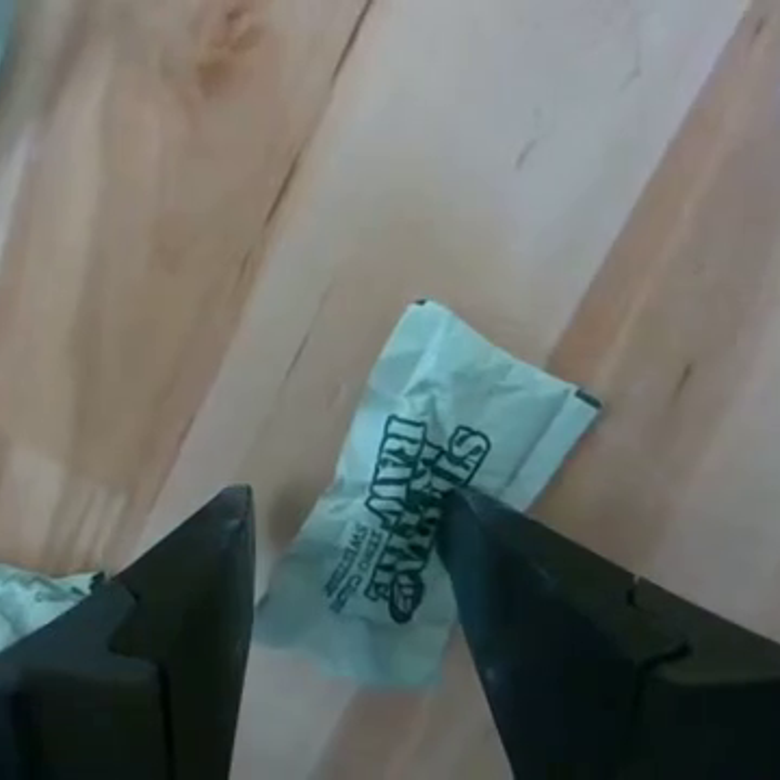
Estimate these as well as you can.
### In a straight line, how far is the white packet seen at (466, 419) from the fingertips?
roughly 0.9 inches

